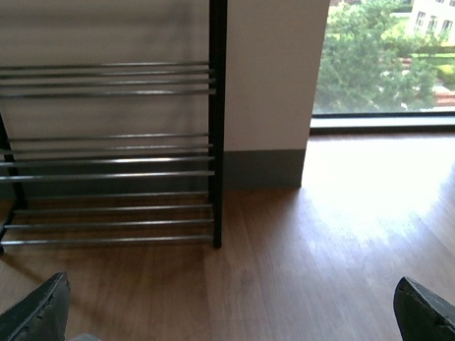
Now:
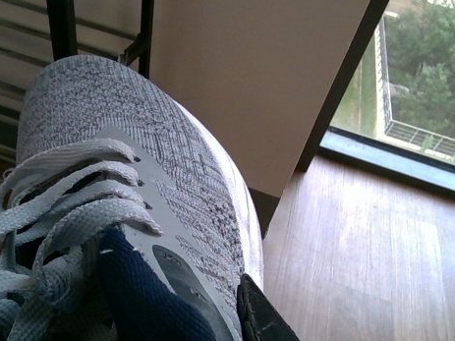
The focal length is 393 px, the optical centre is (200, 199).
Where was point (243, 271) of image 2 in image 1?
moved
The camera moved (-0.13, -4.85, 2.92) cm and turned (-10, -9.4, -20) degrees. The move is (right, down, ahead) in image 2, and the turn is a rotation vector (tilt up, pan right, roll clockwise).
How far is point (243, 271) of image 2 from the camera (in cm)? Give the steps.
Same point in image 1: it moved, so can't triangulate
Depth by eye ~ 11.1 cm
